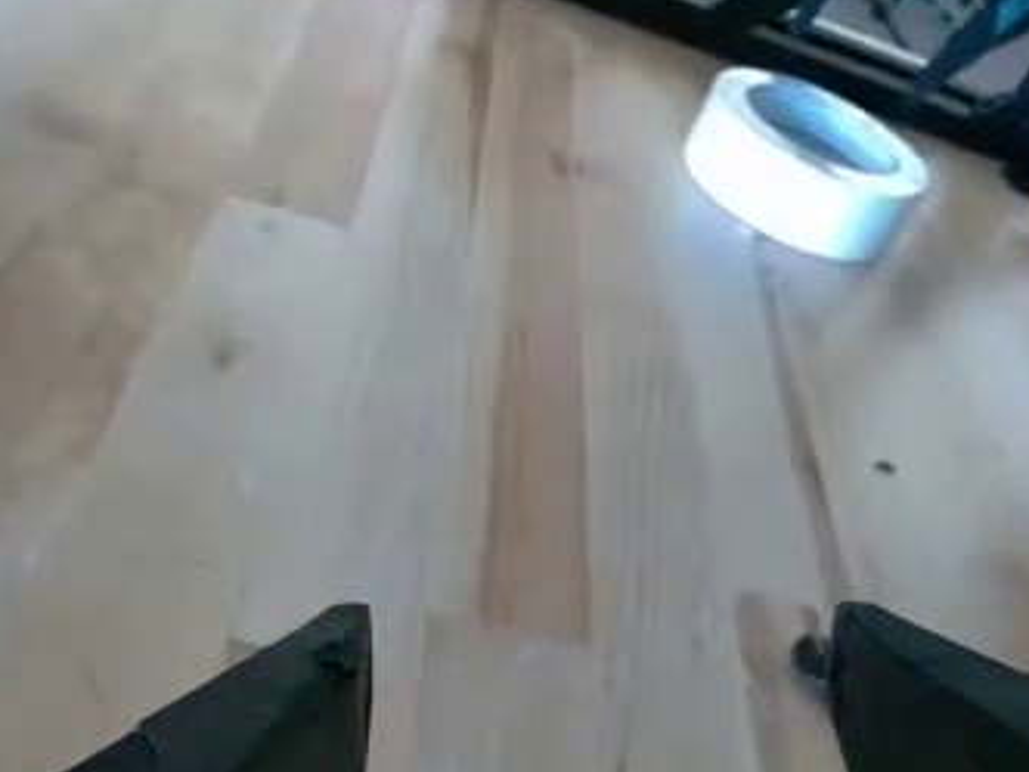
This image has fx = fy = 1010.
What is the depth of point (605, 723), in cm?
24.2
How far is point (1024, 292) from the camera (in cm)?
52.6
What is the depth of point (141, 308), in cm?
29.1
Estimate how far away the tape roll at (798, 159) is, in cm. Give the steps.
Physical span ≈ 10.7 cm
Edges: (701, 115), (906, 218)
Span in pixels = √((906 − 701)² + (218 − 115)²) = 229 px
Distance from the camera = focal length × physical span ÷ span in pixels = 1010 × 10.7 ÷ 229 = 47.2 cm
